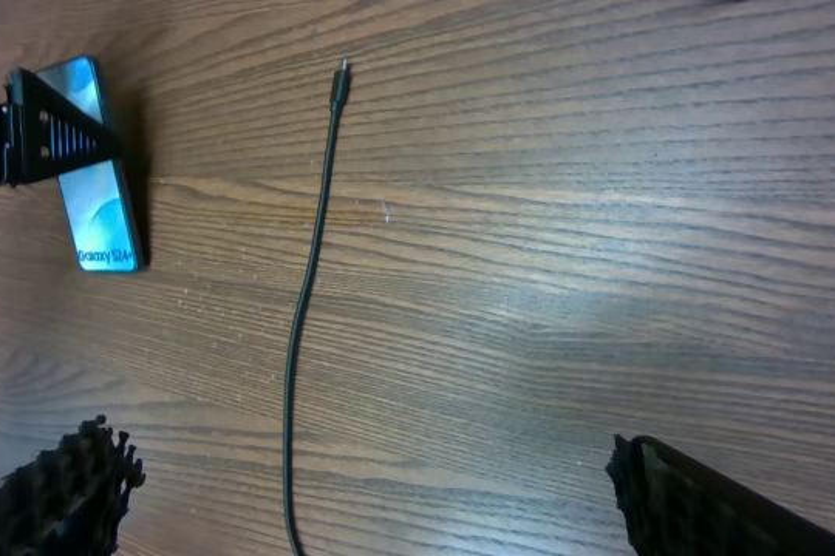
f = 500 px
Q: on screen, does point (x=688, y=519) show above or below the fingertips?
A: Point (x=688, y=519) appears below the fingertips in the picture.
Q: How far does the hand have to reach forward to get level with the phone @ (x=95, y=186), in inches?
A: Still 11.4 inches.
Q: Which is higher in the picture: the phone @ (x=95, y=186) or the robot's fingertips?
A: The phone @ (x=95, y=186) is higher in the picture.
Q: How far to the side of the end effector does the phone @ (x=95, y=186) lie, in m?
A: 0.212 meters to the left to line up with the phone @ (x=95, y=186).
